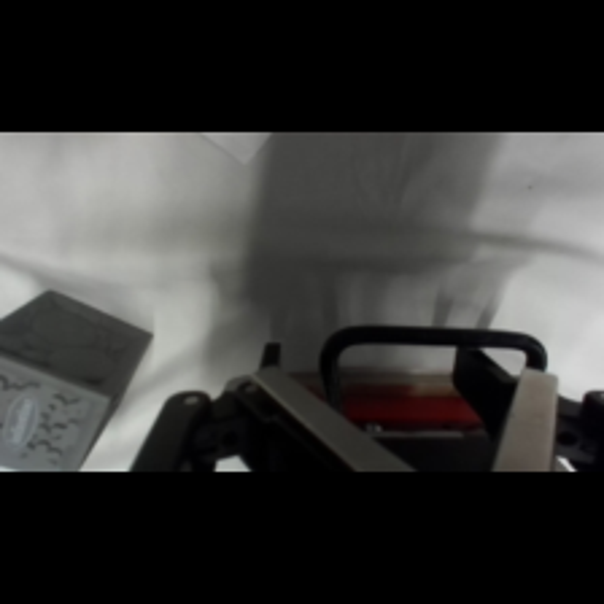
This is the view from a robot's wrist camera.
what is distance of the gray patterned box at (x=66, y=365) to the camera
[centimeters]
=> about 13.8 cm
